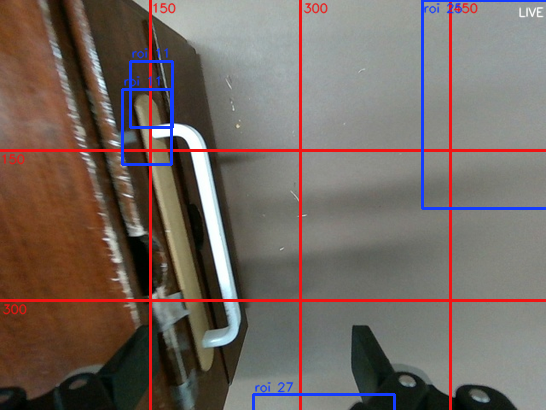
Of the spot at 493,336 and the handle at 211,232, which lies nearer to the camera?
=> handle at 211,232
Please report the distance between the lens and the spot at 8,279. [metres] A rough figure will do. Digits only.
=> 0.19
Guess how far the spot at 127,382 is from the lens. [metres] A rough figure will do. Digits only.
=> 0.12
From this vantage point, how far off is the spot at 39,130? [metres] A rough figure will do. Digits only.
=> 0.17
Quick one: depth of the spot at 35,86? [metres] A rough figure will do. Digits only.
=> 0.16
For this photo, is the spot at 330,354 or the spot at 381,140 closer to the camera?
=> spot at 381,140
